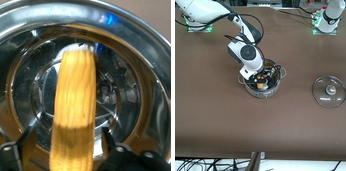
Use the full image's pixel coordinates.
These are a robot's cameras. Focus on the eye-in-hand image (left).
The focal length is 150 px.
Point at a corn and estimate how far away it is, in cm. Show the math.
Location: (73, 113)
Opposite edges: (54, 106), (95, 109)
Size in pixels = √((95 − 54)² + (109 − 106)²) = 41 px
True size ≈ 4.4 cm
Depth = focal length × true size / size in pixels = 150 × 4.4 / 41 = 16.1 cm
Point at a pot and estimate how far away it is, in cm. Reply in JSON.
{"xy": [170, 102], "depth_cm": 12.4}
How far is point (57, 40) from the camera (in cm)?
17.6
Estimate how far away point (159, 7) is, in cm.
20.9
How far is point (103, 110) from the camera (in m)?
0.210
